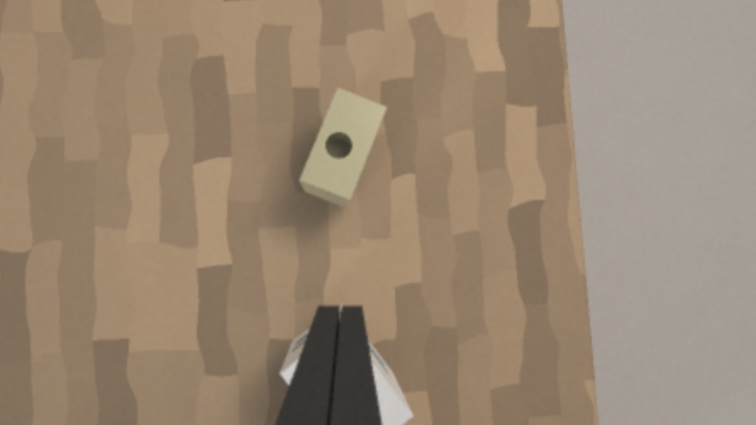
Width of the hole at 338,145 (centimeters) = 1.6 centimetres
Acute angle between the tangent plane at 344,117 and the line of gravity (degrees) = 90°
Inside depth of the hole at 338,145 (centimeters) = 2.4 centimetres
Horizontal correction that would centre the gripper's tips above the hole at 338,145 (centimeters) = 7.9 centimetres
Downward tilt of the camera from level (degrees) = 85°
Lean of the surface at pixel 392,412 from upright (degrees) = 90°
